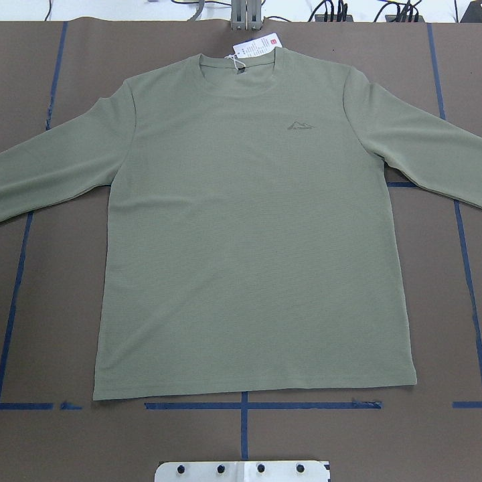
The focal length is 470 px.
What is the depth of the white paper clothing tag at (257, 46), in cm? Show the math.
Actual size ≈ 10.4 cm
Endpoints: (235, 54), (279, 39)
Size in pixels = √((279 - 235)² + (54 - 39)²) = 46 px
Depth = focal length · actual size / size in pixels = 470 · 10.4 / 46 = 106.3 cm
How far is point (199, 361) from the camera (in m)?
0.778
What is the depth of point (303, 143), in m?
0.928
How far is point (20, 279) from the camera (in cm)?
82.5
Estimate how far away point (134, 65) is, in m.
0.992
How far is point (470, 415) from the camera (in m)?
0.757
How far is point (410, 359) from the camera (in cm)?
77.8
